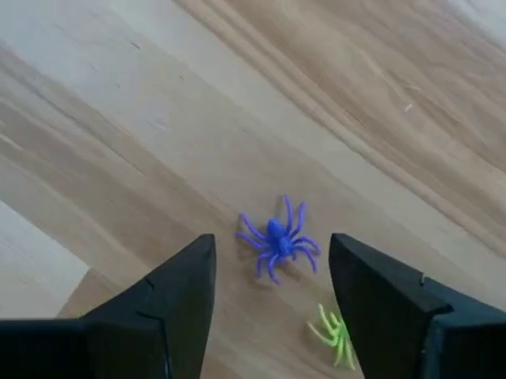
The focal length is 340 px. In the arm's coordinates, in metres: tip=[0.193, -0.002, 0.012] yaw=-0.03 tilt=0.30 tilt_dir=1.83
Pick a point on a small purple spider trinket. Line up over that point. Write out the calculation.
Small purple spider trinket: pixel (277, 245)
Spot straight below the gripper: (277, 231)
Error right in the picture ≈ 0.000 m
Error up in the picture ≈ -0.006 m
Picture right, in the arm's axes = (cos(yaw), sin(yaw)) = (cos(-0.03), sin(-0.03)) = (1.000, -0.030)
Picture up, in the arm's axes = (-sin(yaw), cos(yaw)) = (0.030, 1.000)
Move = error right * picture right + error up * picture up = 0.000 * (1.000, -0.030) + (-0.006) * (0.030, 1.000) = (0.000, -0.006) m
New position = tip + move = (0.193, -0.002) + (0.000, -0.006) = (0.193, -0.008) m
Distance to move = sqrt(0.000^2 + (-0.006)^2) = 0.006 m
Lined up before moving (within 0.02 m)? 0.006 < 0.02, so yes
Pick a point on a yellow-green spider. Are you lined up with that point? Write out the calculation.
Yellow-green spider: pixel (338, 341)
Spot straight below the gripper: (277, 231)
Error right in the picture ≈ 0.025 m
Error up in the picture ≈ -0.045 m
Picture right, in the arm's axes = (cos(yaw), sin(yaw)) = (cos(-0.03), sin(-0.03)) = (1.000, -0.030)
Picture up, in the arm's axes = (-sin(yaw), cos(yaw)) = (0.030, 1.000)
Move = error right * picture right + error up * picture up = 0.025 * (1.000, -0.030) + (-0.045) * (0.030, 1.000) = (0.024, -0.046) m
New position = tip + move = (0.193, -0.002) + (0.024, -0.046) = (0.217, -0.048) m
Distance to move = sqrt(0.024^2 + (-0.046)^2) = 0.052 m
Lined up (within 0.02 m)? 0.052 >= 0.02, so no
